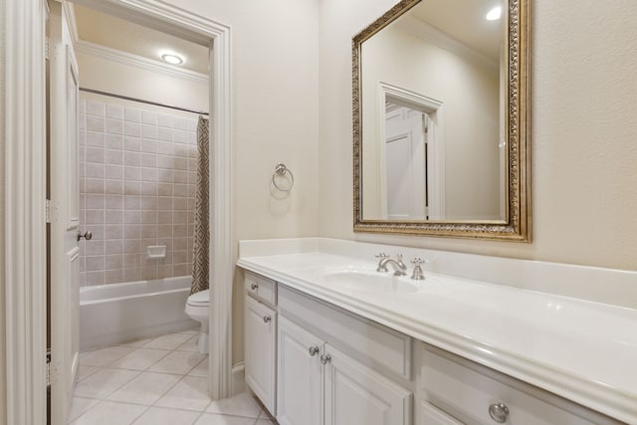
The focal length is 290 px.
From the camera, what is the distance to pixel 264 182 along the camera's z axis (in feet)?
5.79

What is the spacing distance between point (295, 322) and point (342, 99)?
131 cm

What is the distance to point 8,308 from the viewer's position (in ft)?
3.49

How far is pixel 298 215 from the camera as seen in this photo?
6.23 ft

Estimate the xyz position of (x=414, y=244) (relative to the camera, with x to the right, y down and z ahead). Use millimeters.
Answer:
(447, 148, 1371)

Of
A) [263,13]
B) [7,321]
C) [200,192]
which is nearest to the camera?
[7,321]

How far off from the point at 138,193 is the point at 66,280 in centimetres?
160

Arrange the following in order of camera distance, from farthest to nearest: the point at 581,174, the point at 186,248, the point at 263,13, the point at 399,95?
the point at 186,248 > the point at 263,13 > the point at 399,95 > the point at 581,174

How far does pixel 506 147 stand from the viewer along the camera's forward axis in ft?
3.40

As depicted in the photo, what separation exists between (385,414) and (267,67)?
5.91 feet

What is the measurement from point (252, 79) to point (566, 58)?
1450 mm

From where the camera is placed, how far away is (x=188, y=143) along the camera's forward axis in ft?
10.2

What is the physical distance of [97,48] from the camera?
2605mm

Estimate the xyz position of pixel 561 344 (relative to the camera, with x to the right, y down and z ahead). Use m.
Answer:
(0.45, 0.25, 0.55)

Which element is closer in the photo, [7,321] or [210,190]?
[7,321]

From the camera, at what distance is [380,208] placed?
1.56 metres

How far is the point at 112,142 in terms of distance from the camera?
106 inches

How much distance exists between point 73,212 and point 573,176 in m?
2.23

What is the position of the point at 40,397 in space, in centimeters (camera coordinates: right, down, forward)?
(-109, 72, 115)

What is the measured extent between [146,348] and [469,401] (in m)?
2.40

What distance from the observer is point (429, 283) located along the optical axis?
1102mm

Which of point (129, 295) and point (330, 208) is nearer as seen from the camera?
point (330, 208)

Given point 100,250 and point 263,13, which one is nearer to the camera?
point 263,13
